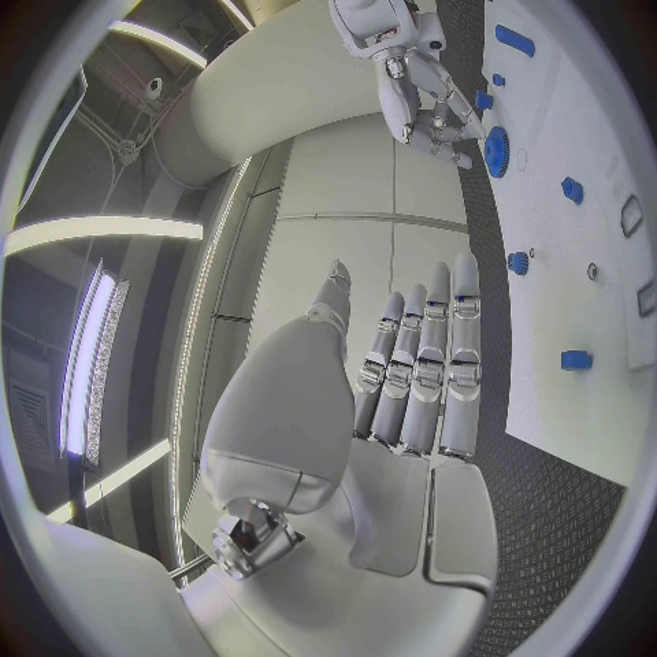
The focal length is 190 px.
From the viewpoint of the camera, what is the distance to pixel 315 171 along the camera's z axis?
1.016 m

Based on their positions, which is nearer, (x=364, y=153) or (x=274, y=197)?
(x=364, y=153)

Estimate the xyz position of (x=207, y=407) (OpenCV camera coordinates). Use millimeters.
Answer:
(-1050, 529, 1326)

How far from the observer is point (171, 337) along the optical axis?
1.039 meters

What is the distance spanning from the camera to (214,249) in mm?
1184

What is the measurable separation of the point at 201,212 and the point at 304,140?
88.8 centimetres

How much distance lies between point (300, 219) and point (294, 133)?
0.488 m

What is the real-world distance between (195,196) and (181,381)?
122.7 centimetres

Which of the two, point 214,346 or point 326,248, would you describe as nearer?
point 326,248

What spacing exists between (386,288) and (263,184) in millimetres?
1415

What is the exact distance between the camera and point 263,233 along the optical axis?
1.374 meters

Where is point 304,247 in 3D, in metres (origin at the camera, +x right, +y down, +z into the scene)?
(-0.148, -0.360, 0.982)

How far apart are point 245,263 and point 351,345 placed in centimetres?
106.7

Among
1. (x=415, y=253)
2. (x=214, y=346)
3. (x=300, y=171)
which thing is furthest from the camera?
(x=214, y=346)

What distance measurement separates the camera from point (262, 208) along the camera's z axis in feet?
4.638

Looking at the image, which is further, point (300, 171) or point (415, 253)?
point (300, 171)

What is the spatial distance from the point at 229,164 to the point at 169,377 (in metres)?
1.301

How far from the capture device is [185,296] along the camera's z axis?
1.041 metres

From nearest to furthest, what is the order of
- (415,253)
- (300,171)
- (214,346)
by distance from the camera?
(415,253), (300,171), (214,346)

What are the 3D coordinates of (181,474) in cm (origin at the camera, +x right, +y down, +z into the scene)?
(-124.2, 96.2, 106.2)

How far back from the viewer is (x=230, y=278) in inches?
55.89

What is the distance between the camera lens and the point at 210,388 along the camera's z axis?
1341 mm

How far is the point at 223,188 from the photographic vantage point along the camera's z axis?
1.092 m
